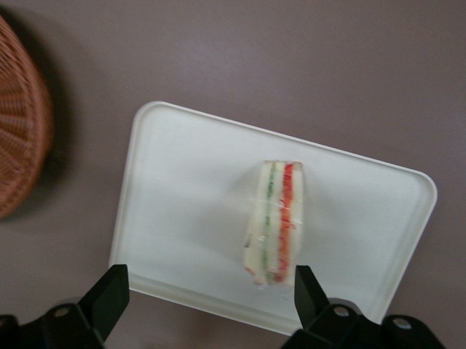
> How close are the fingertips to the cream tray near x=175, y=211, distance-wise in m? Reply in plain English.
Approximately 0.225 metres.
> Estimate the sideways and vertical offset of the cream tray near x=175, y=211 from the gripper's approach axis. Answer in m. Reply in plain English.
Move the gripper 0.066 metres left and 0.027 metres down.
